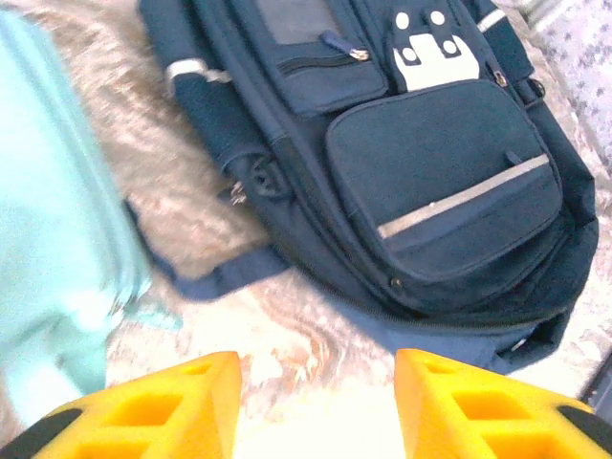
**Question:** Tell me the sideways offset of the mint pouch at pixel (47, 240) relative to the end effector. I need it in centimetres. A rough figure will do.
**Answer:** left 13 centimetres

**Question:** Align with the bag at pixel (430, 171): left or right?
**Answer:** right

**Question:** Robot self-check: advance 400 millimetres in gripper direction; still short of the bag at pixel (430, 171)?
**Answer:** no

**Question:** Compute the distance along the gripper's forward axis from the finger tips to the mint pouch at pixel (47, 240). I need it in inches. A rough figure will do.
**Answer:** about 3 inches

